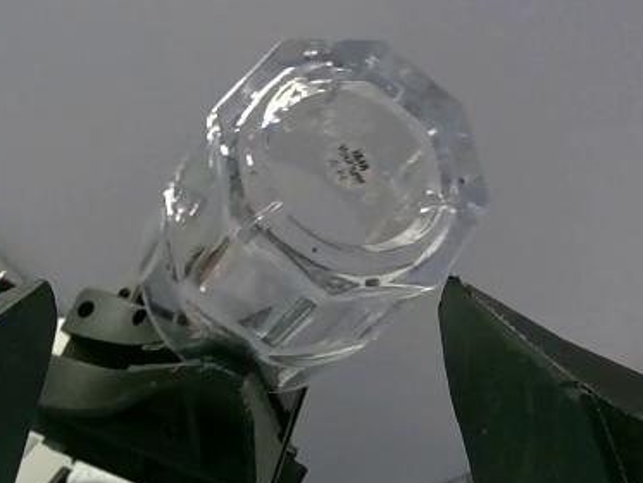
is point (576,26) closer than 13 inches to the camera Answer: No.
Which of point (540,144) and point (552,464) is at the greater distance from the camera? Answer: Point (540,144).
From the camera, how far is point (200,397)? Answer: 8.6 inches.
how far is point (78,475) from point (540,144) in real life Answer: 19.0 inches.
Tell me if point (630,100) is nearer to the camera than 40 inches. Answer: Yes.
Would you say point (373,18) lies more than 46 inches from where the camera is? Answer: No.
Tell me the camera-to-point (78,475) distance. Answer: 21.0 inches.
